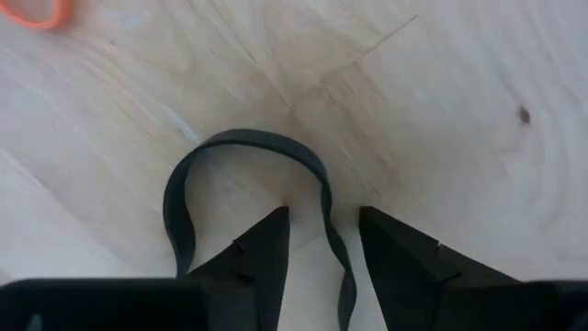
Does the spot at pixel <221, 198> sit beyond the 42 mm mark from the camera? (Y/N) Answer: Y
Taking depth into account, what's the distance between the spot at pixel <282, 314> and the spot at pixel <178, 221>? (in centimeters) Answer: 5.3 cm
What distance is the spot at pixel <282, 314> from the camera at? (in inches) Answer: 4.4 in
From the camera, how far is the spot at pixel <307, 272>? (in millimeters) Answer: 101 mm
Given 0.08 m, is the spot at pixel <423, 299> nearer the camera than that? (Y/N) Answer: Y
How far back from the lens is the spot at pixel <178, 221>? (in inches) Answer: 3.8 in
